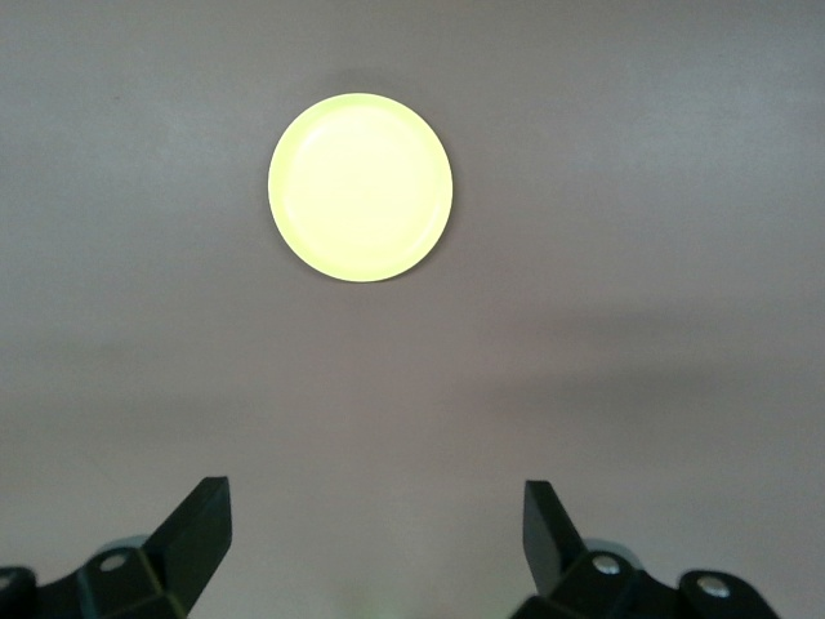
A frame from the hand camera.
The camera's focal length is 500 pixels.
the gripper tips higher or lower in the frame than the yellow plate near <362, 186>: Lower.
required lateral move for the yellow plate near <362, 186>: Left.
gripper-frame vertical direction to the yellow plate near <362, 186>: Up.
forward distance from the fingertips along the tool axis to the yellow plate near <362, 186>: 0.368 m.
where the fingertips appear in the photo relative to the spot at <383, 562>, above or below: Above.
